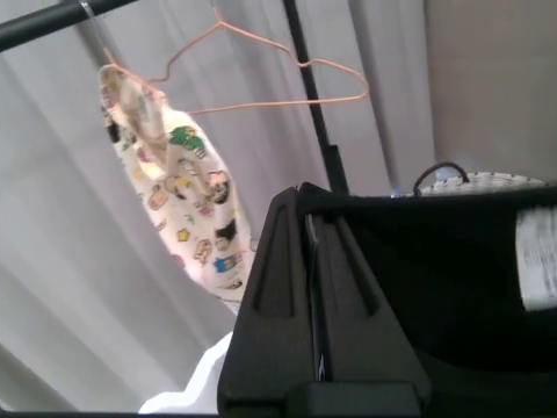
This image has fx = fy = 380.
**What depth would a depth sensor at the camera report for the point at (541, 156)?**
141 centimetres

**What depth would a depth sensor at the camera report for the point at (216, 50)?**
88 centimetres

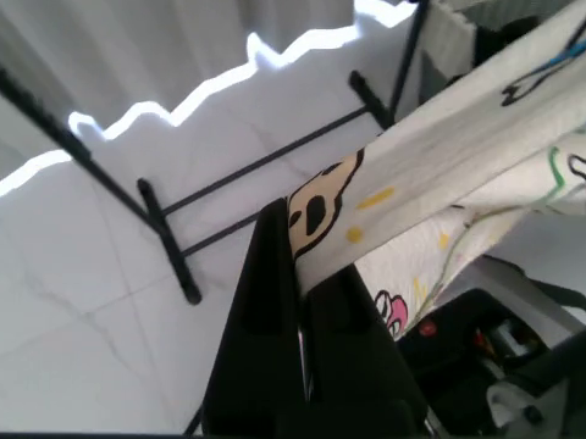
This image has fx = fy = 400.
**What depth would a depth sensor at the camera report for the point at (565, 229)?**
112 centimetres

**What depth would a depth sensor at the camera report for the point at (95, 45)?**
87 centimetres

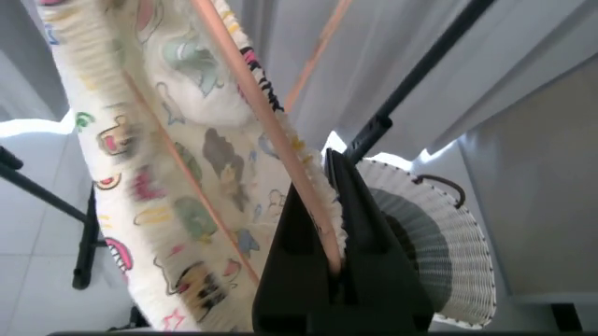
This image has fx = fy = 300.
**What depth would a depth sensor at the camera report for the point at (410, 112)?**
102 centimetres

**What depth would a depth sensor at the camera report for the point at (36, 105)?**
96 centimetres

